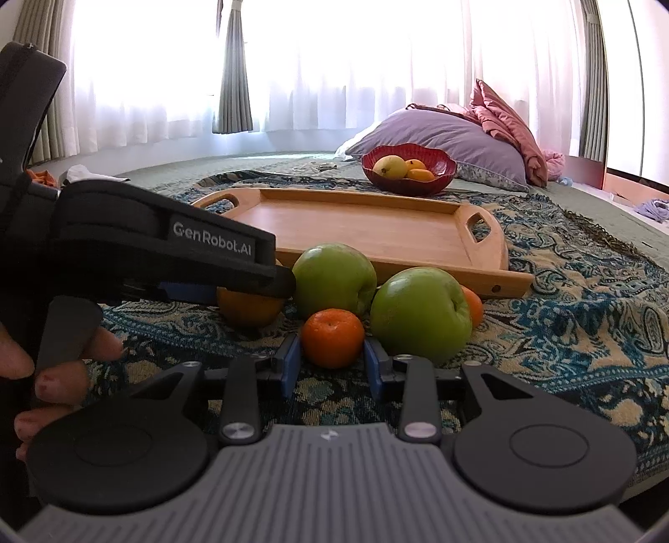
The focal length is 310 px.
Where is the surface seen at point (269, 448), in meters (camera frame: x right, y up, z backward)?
(-0.012, -0.035, -0.051)

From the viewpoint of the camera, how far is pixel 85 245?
0.06m

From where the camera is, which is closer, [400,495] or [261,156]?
[400,495]

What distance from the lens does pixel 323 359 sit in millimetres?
151

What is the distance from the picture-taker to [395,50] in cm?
142.9

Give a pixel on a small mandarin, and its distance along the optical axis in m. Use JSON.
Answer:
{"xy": [333, 337], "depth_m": 0.148}

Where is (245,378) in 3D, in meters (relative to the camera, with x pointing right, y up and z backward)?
(-0.024, -0.031, -0.079)

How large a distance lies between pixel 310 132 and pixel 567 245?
171.8 cm

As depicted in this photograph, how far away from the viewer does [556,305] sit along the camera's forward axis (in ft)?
0.62

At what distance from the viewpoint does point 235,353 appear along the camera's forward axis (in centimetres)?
17.2

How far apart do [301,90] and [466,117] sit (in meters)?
1.05

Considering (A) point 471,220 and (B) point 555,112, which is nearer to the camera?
(A) point 471,220

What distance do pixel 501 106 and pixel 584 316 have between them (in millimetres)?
1217

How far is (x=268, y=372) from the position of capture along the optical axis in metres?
0.09

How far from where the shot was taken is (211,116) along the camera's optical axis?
167.5 cm

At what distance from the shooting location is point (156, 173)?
1.05 m

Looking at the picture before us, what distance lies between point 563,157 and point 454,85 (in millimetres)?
704

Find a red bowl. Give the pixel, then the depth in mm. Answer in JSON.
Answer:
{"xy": [443, 167], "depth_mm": 668}

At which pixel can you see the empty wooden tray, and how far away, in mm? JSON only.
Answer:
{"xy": [368, 226], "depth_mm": 378}

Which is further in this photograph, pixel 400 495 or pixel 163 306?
pixel 163 306
